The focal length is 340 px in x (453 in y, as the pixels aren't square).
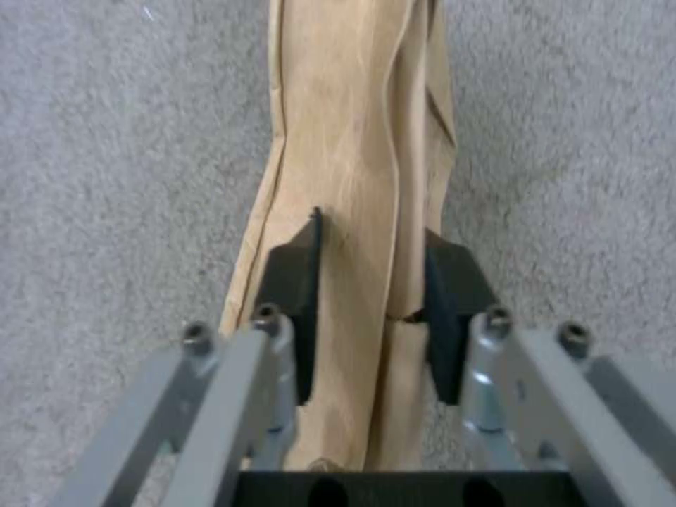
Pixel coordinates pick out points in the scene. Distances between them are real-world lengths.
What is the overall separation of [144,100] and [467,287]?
0.581ft

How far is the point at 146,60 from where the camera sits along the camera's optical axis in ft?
0.60

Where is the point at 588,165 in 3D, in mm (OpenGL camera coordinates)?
(112, 30, -156)

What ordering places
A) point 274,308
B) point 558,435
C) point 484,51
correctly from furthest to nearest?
1. point 484,51
2. point 274,308
3. point 558,435

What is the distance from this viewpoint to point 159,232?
0.580 ft

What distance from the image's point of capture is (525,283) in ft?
0.51

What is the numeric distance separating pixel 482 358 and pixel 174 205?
0.513 feet

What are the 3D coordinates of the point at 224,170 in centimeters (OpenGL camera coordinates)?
(-5.8, 3.2, -17.4)

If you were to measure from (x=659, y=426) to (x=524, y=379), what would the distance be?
22 millimetres

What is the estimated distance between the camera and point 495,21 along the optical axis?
16.3 cm

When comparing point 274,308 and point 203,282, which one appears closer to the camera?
point 274,308

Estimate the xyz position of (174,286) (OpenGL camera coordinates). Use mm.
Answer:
(-83, -12, -174)

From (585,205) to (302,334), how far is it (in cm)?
14.1

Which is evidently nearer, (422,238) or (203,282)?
(422,238)

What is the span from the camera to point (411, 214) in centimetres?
10.8

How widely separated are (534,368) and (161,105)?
0.620ft

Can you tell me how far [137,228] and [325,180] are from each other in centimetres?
11.3

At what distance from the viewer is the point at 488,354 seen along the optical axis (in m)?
0.08

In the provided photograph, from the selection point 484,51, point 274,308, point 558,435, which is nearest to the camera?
point 558,435

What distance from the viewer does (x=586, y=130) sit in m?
0.16

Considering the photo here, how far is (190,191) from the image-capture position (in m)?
0.18

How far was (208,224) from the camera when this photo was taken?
0.17 meters

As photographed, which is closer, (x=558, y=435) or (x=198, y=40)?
(x=558, y=435)
